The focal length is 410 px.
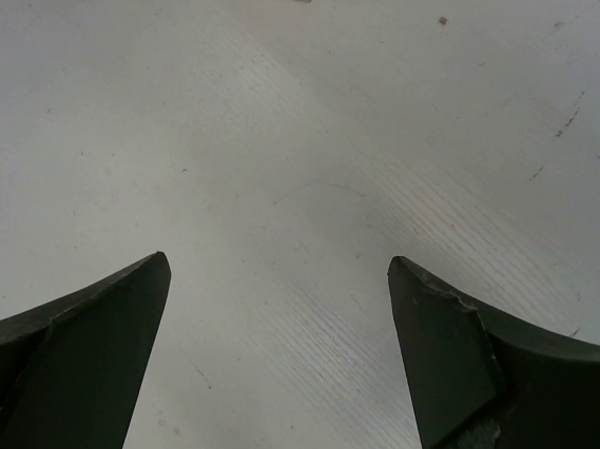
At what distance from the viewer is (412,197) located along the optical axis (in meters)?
0.29

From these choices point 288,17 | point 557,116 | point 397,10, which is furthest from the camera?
point 288,17

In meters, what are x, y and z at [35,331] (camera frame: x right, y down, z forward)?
(-0.050, 0.020, 0.077)

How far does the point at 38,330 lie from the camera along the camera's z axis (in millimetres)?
78

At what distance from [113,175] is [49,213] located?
84 mm

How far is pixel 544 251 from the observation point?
26.4 cm

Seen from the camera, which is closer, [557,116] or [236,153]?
[557,116]

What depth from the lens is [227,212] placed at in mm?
338

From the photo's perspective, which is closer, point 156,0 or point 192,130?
point 192,130

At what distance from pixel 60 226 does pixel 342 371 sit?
0.30 meters

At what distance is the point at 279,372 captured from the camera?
1.025ft

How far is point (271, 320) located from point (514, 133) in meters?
0.22

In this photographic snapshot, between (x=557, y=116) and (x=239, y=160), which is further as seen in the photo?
(x=239, y=160)

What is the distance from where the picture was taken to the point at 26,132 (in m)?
0.42

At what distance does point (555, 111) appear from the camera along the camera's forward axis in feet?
0.88

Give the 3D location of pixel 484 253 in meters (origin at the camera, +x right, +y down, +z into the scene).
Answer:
(0.123, 0.019, 0.275)

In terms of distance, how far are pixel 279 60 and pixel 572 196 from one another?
0.23 m

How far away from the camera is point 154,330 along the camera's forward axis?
0.13 metres

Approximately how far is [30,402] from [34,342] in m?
0.01

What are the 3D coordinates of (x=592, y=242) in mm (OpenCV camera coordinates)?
(182, 11, 256)

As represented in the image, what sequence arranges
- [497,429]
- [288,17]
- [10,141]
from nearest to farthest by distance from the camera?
[497,429] → [288,17] → [10,141]

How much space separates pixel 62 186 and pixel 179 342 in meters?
0.20

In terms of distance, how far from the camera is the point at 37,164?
16.11 inches
